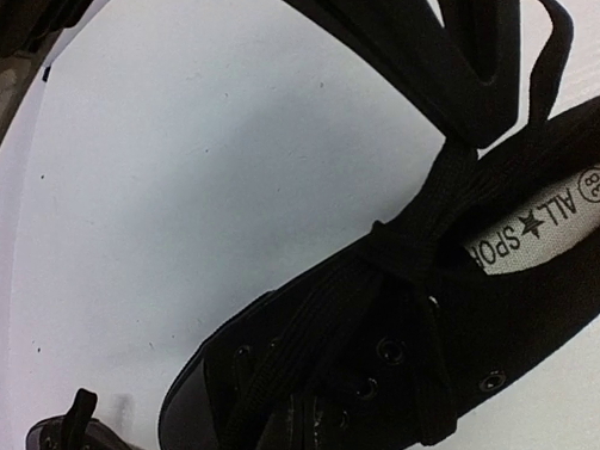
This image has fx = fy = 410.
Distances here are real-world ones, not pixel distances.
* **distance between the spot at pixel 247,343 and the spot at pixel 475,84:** 125mm
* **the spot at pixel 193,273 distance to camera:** 243mm
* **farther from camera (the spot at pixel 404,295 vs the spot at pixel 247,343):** the spot at pixel 247,343
